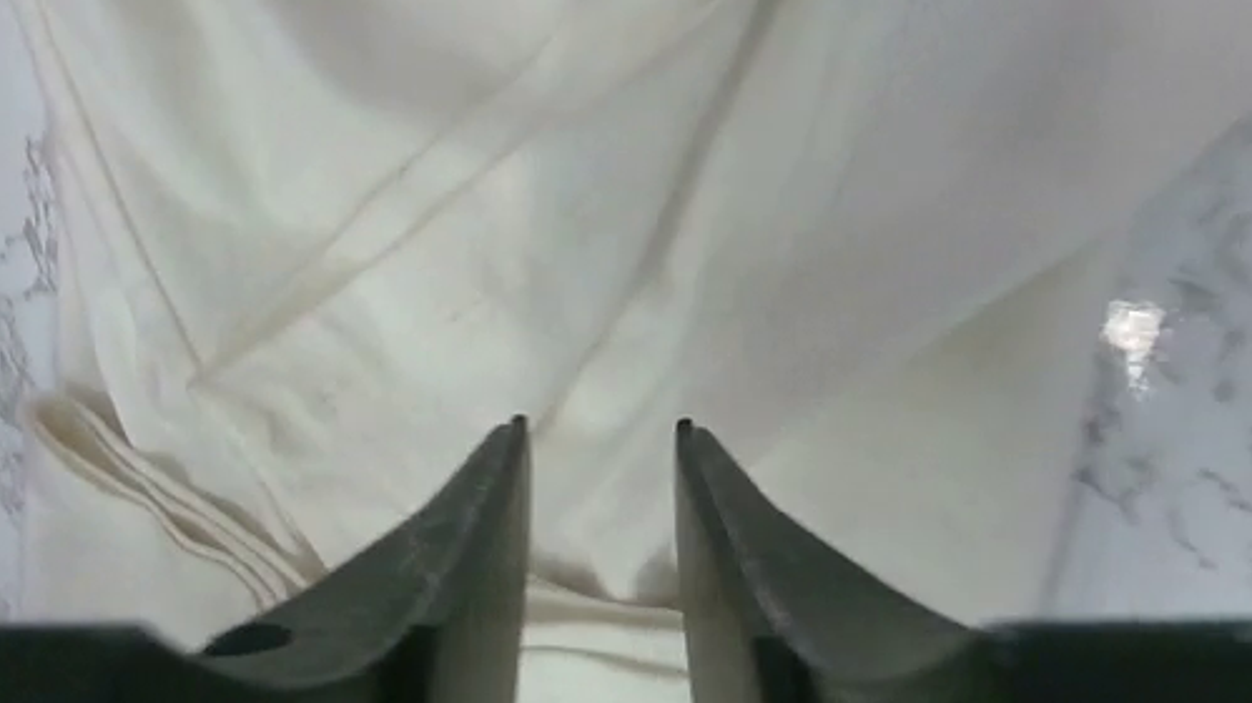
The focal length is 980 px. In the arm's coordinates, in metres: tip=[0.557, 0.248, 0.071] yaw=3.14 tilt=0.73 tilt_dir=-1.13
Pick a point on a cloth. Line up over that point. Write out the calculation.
Cloth: pixel (608, 74)
Where the gripper would land: (688, 371)
Error right in the picture ≈ -0.013 m
Error up in the picture ≈ 0.057 m
Picture right, in the arm's axes = (cos(yaw), sin(yaw)) = (cos(3.14), sin(3.14)) = (-1.000, 0.002)
Picture up, in the arm's axes = (-sin(yaw), cos(yaw)) = (-0.002, -1.000)
Move = error right × picture right + error up × picture up = -0.013 × (-1.000, 0.002) + 0.057 × (-0.002, -1.000) = (0.013, -0.057) m
Goal = tip + move = (0.557, 0.248) + (0.013, -0.057) = (0.570, 0.191) m
Length of the move = √(0.013² + (-0.057)²) = 0.058 m
Lined up before the move (within 0.02 m)? 0.058 ≥ 0.02, so no
